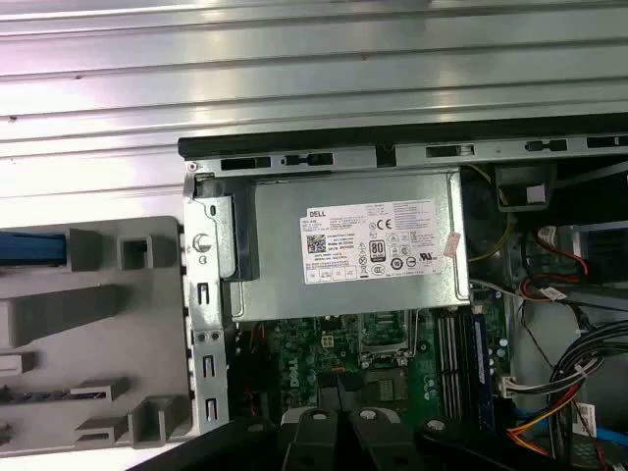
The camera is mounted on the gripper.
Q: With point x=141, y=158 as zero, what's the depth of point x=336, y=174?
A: -6 in.
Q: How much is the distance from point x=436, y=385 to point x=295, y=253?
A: 9 in.
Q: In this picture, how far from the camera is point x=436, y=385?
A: 14 in.
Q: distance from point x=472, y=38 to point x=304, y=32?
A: 7 in.
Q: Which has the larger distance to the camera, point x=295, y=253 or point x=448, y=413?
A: Point x=448, y=413.
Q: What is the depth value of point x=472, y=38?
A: 15 in.
